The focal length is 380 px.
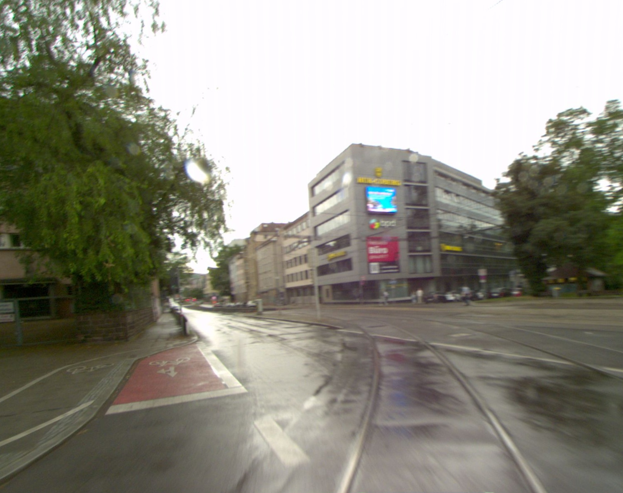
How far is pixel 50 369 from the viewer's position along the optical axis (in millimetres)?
11607

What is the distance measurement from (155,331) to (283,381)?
18243 millimetres

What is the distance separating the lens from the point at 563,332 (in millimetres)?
12054

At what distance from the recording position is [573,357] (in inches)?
310

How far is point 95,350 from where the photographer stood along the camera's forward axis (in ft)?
52.3

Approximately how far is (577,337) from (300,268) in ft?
220

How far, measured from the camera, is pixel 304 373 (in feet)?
27.5

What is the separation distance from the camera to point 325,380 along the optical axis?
7.46 metres

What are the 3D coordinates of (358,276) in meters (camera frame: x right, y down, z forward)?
(6.01, 3.59, 45.76)

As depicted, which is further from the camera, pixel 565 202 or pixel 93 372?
pixel 565 202

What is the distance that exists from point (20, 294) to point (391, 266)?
35850mm

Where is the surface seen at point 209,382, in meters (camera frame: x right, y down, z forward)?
(-2.12, 2.91, 8.16)

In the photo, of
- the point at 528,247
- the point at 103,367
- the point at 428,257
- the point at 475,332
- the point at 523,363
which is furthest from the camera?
the point at 428,257

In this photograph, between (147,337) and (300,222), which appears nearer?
(147,337)

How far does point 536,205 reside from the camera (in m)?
31.0

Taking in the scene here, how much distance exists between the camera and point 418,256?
4926 cm

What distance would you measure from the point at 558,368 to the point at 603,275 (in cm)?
5029

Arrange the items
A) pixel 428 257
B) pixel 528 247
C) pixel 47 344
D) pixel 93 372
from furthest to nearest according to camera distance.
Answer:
pixel 428 257
pixel 528 247
pixel 47 344
pixel 93 372

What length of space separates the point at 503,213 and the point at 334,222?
26377mm

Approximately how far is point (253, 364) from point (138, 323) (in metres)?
14.1

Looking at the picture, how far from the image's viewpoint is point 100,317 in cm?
1740

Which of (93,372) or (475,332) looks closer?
(93,372)

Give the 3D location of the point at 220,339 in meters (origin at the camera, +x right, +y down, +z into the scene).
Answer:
(-4.01, 4.25, 17.57)
